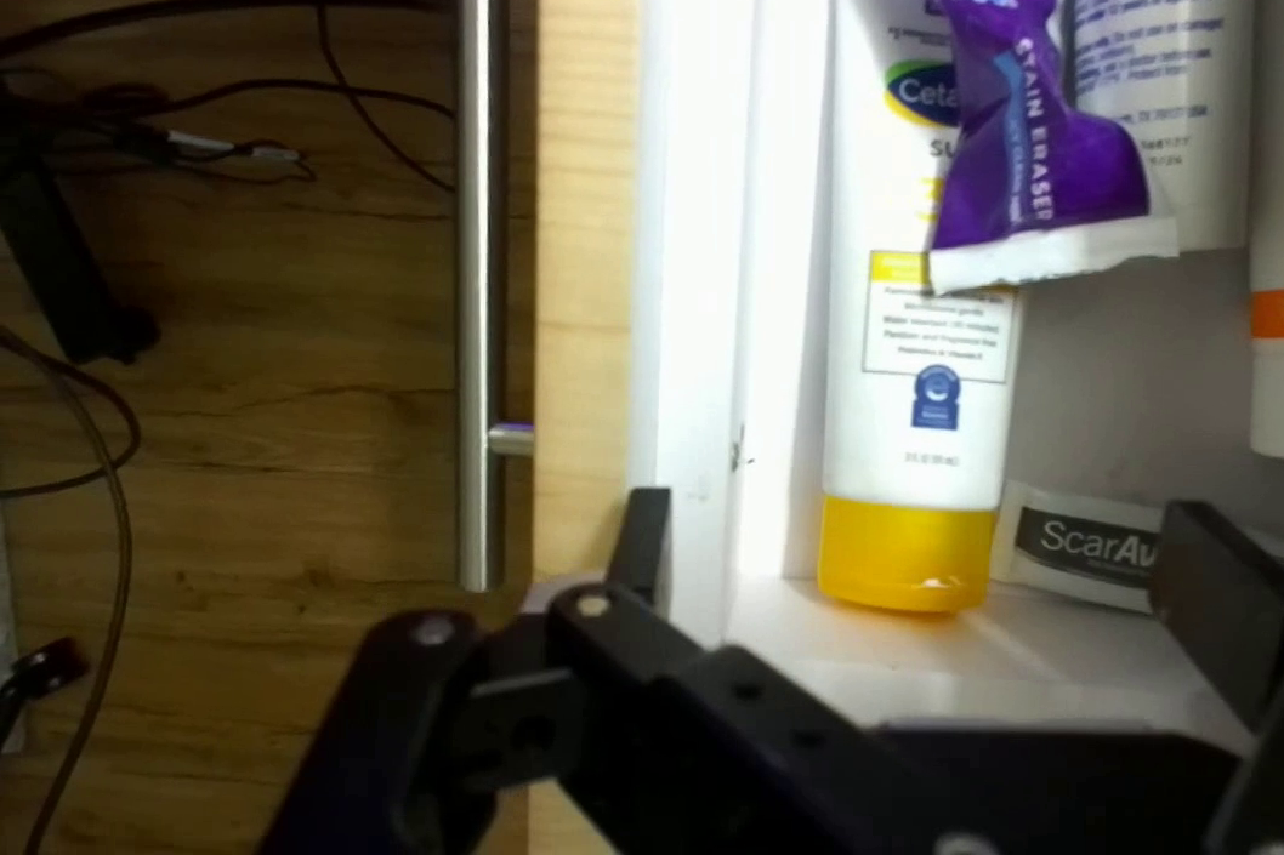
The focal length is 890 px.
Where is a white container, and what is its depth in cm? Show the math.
Position in the image: (1163, 34)
Edge pixels: (1102, 116), (1249, 116)
Span in pixels = 1249 - 1102 = 147 px
Actual span ≈ 3.1 cm
Distance = focal length * actual span / span in pixels = 890 * 3.1 / 147 = 18.8 cm
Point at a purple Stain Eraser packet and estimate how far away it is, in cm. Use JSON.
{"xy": [1055, 210], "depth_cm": 18.3}
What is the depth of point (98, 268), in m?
1.002
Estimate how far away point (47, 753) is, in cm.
112.9
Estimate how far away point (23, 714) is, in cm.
103.8
